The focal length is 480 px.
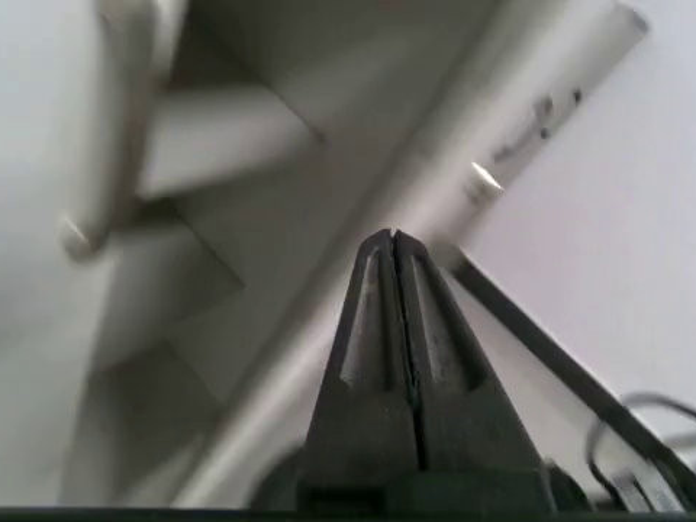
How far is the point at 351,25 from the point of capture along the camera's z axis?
0.38m

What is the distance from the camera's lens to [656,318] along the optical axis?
933 millimetres

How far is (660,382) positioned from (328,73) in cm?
95.4

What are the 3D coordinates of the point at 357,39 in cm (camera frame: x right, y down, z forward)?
(0.7, -17.7, 37.8)

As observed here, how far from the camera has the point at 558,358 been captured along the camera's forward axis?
1.03 meters

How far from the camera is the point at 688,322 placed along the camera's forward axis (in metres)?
0.90

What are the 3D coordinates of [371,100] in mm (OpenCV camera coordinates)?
(20, -132, 390)

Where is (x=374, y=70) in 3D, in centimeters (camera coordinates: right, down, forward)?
(2.2, -15.4, 38.0)

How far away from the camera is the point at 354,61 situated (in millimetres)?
386

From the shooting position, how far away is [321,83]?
406 millimetres

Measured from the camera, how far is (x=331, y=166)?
1.410 ft

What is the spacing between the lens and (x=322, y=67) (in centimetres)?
40.0

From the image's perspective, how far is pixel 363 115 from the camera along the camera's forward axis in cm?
39.8
